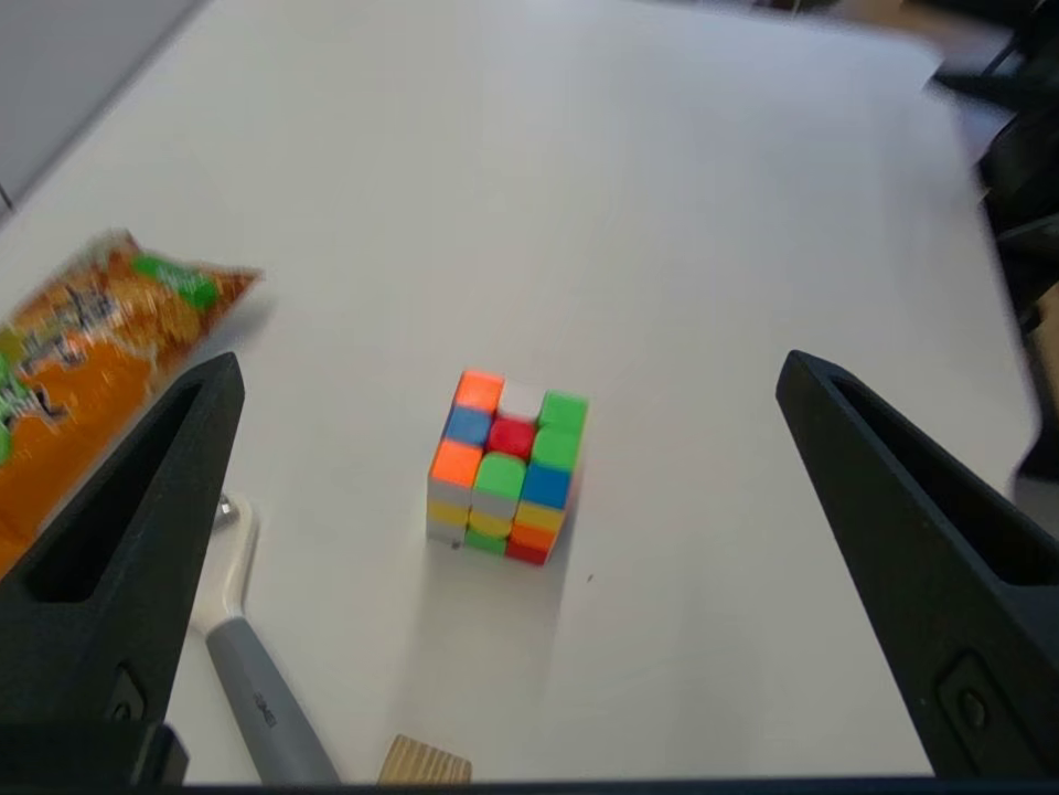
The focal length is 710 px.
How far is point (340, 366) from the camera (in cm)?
38.4
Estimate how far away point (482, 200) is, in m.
0.467
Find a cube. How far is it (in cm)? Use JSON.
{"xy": [502, 476], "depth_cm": 28.1}
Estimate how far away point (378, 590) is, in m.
0.315
